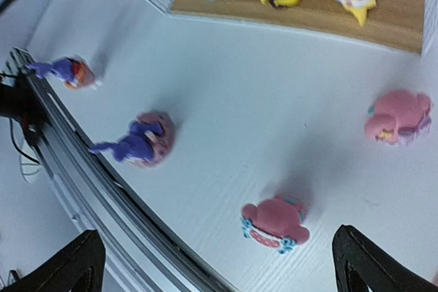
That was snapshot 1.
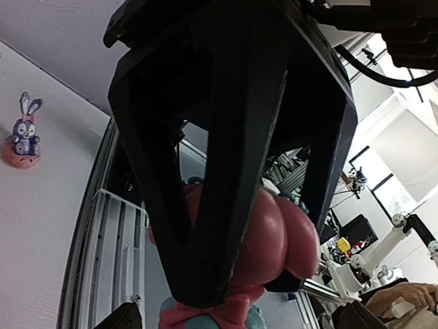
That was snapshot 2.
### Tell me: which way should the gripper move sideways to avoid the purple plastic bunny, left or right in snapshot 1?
right

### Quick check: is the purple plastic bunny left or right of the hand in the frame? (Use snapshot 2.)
left

